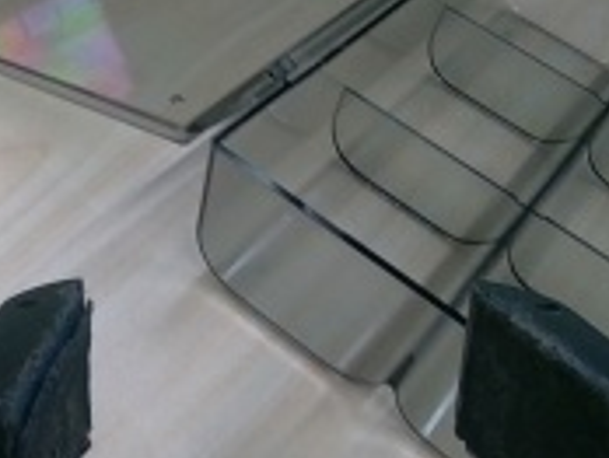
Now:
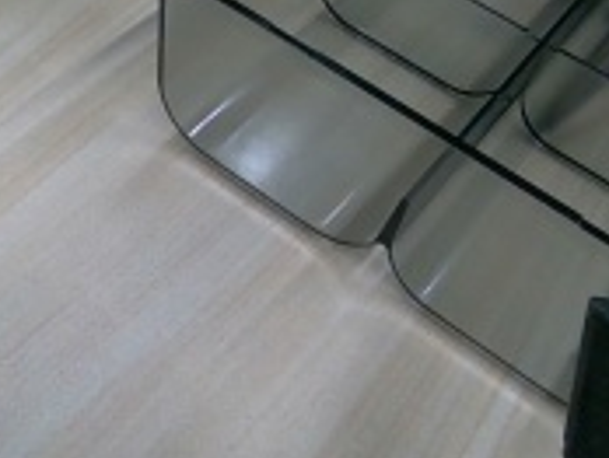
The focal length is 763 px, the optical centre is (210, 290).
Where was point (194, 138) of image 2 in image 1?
[226, 280]
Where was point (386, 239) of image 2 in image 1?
[394, 382]
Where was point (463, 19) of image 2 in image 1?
[457, 170]
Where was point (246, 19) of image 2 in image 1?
[286, 201]
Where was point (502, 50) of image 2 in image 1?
[490, 201]
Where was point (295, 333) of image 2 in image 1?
out of view
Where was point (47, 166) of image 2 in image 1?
[94, 298]
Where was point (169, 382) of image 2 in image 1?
out of view
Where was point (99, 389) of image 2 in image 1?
out of view
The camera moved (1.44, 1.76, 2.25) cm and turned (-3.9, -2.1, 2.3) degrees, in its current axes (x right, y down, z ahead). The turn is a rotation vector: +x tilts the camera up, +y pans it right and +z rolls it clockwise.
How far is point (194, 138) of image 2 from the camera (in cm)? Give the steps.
Match in image 1: (226, 280)
Lens distortion: small
Corrected for the turn = (226, 280) rotated by (3.9, 2.1, -2.3) degrees = (253, 227)
Shift in y = 227 - 138 = 89 px
Pixels from centre = 227 - 290 = -63 px
Depth = (focal length · move down - pixels from centre · move ahead) / shift = (763 · 1.76 - (-63) · 2.25) / 89 = (1342.88 - (-141.75)) / 89 = 1484.63 / 89 = 16.7 cm
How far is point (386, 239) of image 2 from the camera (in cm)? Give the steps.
Match in image 1: (394, 382)
Lens distortion: small
Corrected for the turn = (394, 382) rotated by (3.9, 2.1, -2.3) degrees = (425, 322)
Shift in y = 322 - 239 = 83 px
Pixels from centre = 322 - 290 = 32 px
Depth = (focal length · move down - pixels from centre · move ahead) / shift = (763 · 1.76 - 32 · 2.25) / 83 = (1342.88 - 72) / 83 = 1270.88 / 83 = 15.3 cm
